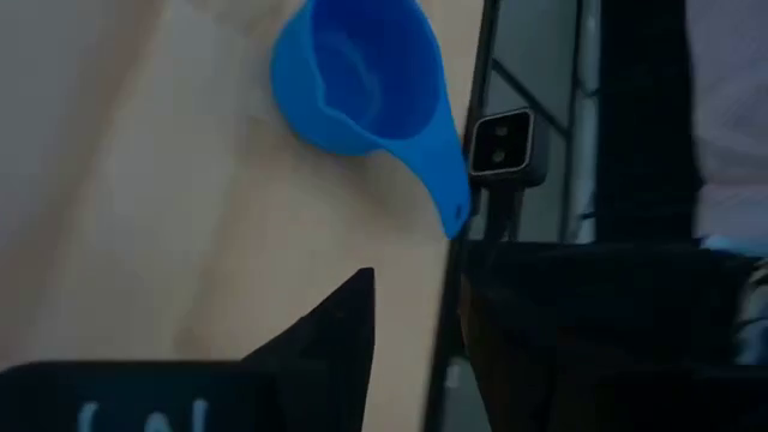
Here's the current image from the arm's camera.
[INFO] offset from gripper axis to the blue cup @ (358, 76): left: 3 cm, up: 6 cm
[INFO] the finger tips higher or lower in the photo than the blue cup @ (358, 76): lower
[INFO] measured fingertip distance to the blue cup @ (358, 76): 15 cm
